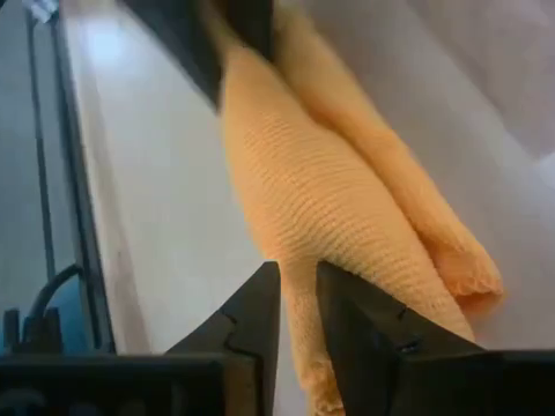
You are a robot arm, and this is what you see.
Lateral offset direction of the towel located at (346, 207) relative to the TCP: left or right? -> Going by the photo, right.
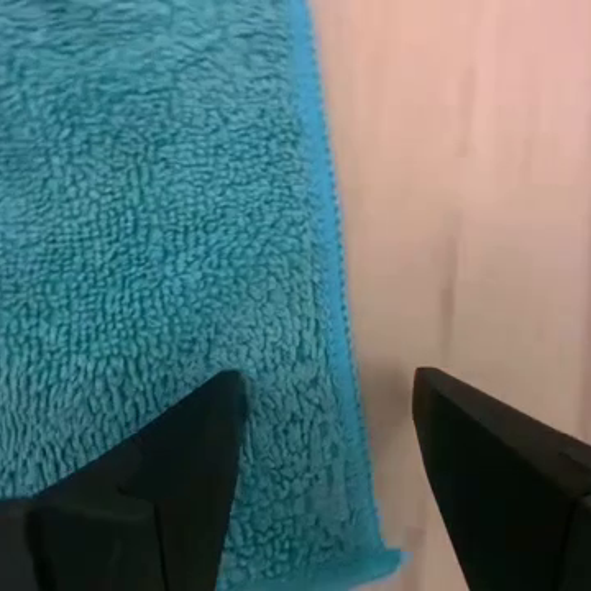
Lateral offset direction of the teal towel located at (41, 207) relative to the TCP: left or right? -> Going by the photo, left.
